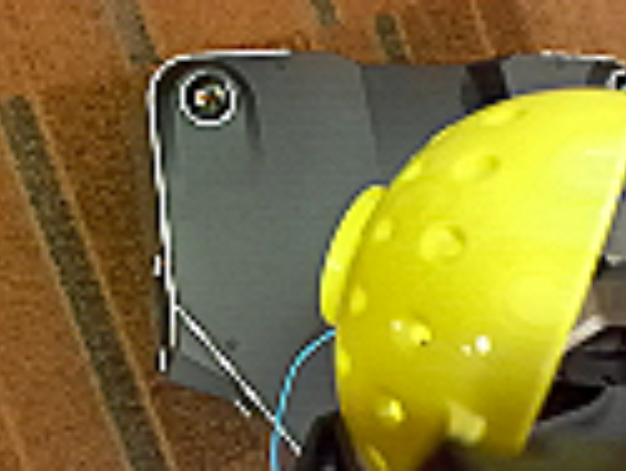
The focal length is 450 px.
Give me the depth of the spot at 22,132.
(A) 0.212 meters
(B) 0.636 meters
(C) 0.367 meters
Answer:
(B) 0.636 meters
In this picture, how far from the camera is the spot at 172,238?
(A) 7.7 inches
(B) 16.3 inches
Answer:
(B) 16.3 inches
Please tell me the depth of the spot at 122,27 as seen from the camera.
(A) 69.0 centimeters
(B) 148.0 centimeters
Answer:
(A) 69.0 centimeters
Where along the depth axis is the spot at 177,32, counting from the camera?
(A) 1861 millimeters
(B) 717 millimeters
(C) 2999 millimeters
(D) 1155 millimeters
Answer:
(B) 717 millimeters
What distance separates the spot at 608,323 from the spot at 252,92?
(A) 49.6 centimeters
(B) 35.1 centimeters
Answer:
(B) 35.1 centimeters
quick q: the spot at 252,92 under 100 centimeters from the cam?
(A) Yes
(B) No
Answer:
(A) Yes
